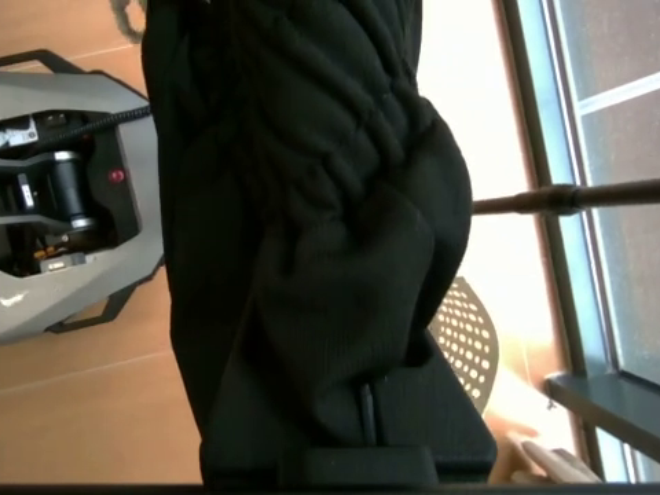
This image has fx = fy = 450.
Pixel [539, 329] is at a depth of 1.40m.
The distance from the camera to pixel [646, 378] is 1.33m.
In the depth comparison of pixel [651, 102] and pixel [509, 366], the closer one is pixel [651, 102].
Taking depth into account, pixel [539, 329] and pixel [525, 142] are 0.56m apart.
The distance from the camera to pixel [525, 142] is 1.30m.
